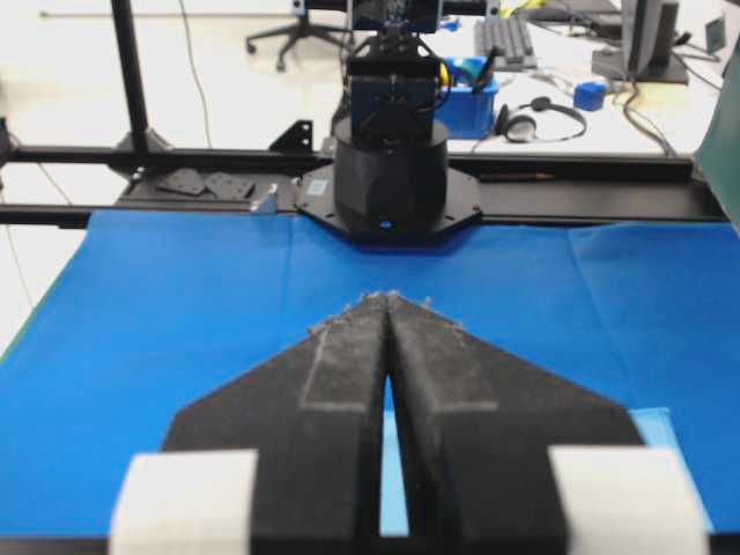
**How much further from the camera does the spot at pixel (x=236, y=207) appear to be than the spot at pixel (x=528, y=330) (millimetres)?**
185 millimeters

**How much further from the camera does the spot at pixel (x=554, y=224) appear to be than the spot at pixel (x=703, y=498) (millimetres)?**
712 millimeters

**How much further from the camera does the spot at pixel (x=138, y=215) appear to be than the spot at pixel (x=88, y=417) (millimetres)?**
258 millimeters

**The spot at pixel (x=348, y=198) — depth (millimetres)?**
753 millimeters

